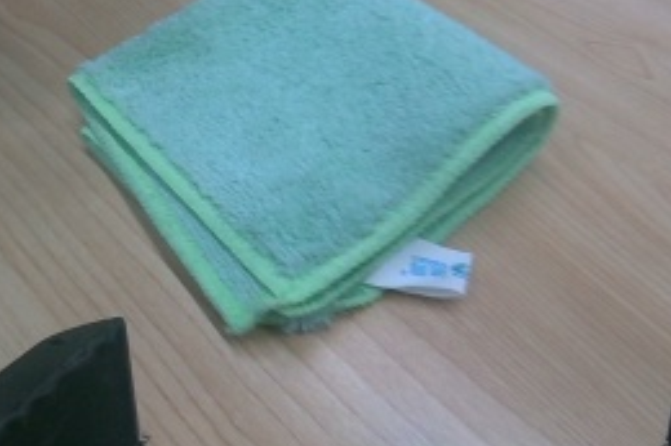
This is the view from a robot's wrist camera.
Give an estimate of the overall length of the small white care tag. [centimeters] Roughly is fine. Format: JSON
=> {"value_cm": 3}
